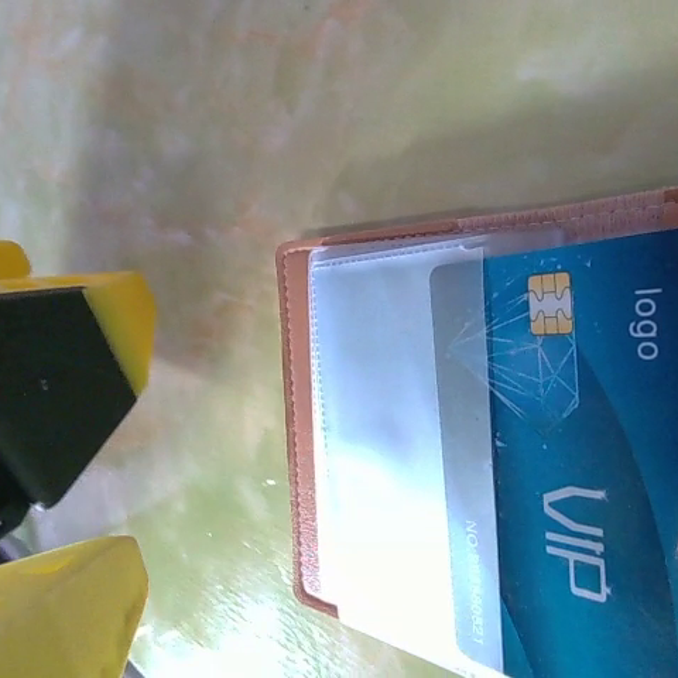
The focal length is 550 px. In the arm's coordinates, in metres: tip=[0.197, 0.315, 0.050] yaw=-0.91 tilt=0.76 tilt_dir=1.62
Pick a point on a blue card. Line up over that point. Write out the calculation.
Blue card: pixel (601, 466)
Spot straight below the gripper: (485, 516)
Error right in the picture: about 0.023 m
Error up in the picture: about 0.014 m
Picture right, in the arm's axes = (cos(yaw), sin(yaw)) = (cos(-0.91), sin(-0.91)) = (0.614, -0.790)
Picture up, in the arm's axes = (-sin(yaw), cos(yaw)) = (0.790, 0.614)
Move = error right * picture right + error up * picture up = 0.023 * (0.614, -0.790) + 0.014 * (0.790, 0.614) = (0.025, -0.010) m
New position = tip + move = (0.197, 0.315) + (0.025, -0.010) = (0.222, 0.305) m
Length of the move = sqrt(0.025^2 + (-0.010)^2) = 0.027 m
Lined up before moving (within 0.02 m)? 0.027 >= 0.02, so no
